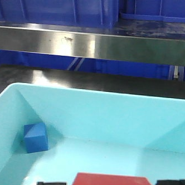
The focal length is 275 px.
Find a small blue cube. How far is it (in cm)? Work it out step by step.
Position in the image: (36, 137)
Endpoints: (33, 124), (37, 151)
Size in pixels = √((37 − 33)² + (151 − 124)²) = 27 px
Physical size ≈ 4.7 cm
Distance from the camera = focal length × physical size ÷ size in pixels = 275 × 4.7 ÷ 27 = 47.9 cm
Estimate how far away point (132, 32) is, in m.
0.623
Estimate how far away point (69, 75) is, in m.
0.678
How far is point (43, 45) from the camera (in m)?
0.655
